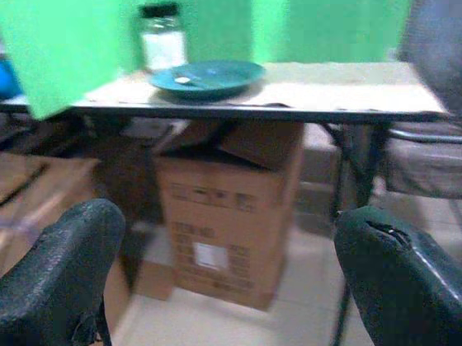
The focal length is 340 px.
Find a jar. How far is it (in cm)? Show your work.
Location: (162, 34)
Edge pixels: (142, 39), (184, 34)
Apparent span = √((184 - 142)² + (39 - 34)²) = 42 px
Physical span ≈ 10.1 cm
Distance from the camera = focal length · physical span / apparent span = 340 · 10.1 / 42 = 81.8 cm
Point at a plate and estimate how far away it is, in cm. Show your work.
Location: (215, 79)
Edge pixels: (150, 83), (261, 78)
Apparent span = √((261 - 150)² + (83 - 78)²) = 111 px
Physical span ≈ 21.4 cm
Distance from the camera = focal length · physical span / apparent span = 340 · 21.4 / 111 = 65.5 cm
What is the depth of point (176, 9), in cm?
77.5
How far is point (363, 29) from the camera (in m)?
0.73
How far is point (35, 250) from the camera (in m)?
0.07
